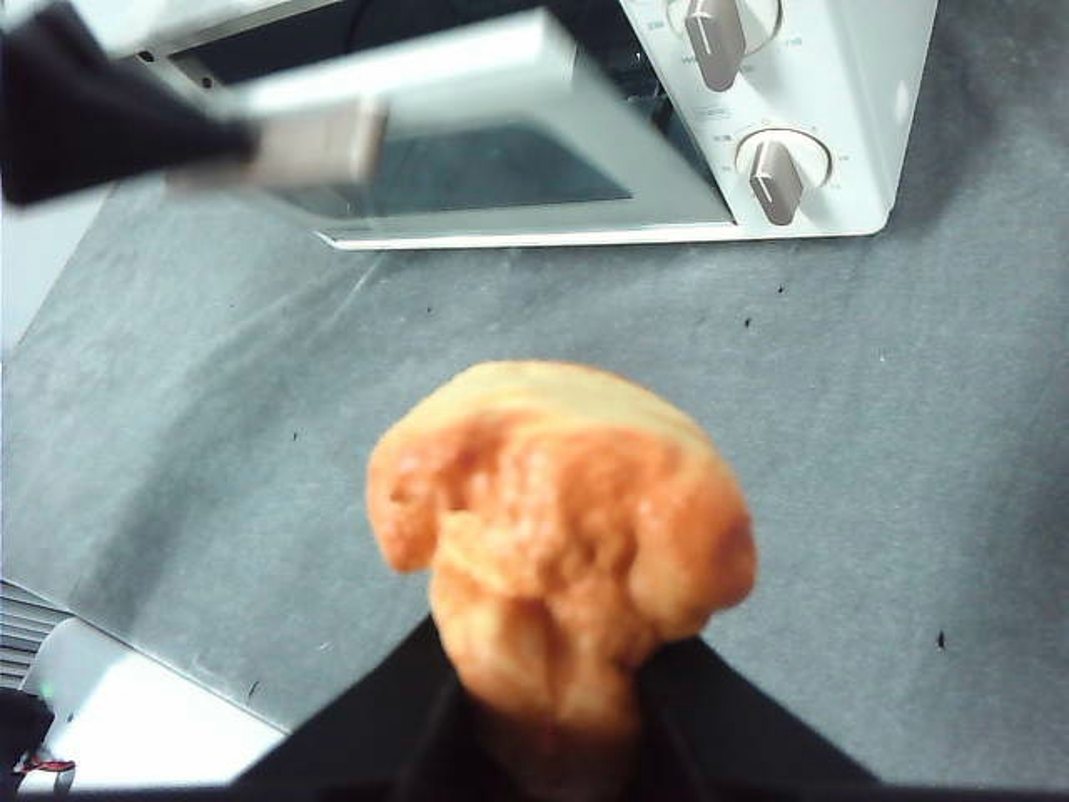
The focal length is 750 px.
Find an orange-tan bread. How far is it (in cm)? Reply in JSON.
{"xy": [560, 537], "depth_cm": 7.7}
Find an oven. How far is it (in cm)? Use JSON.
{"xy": [834, 102], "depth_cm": 26.6}
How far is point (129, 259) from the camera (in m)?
0.746
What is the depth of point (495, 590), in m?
0.079
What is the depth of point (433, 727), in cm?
7.5
